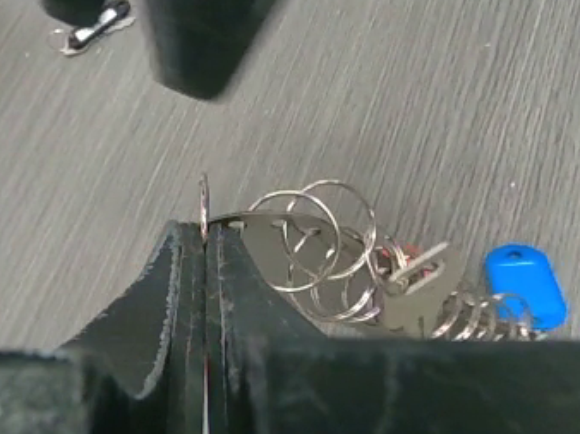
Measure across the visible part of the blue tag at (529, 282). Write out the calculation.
Physical size ~ 3.4 cm
Opposite edges: (490, 251), (566, 312)
Size in the image = sqrt((566 - 490)**2 + (312 - 251)**2) = 97 px
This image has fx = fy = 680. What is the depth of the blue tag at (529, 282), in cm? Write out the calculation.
Distance from the camera = focal length * physical size / size in the image = 680 * 3.4 / 97 = 23.8 cm
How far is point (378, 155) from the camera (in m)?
0.308
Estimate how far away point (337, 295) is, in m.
0.279
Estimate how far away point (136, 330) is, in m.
0.088
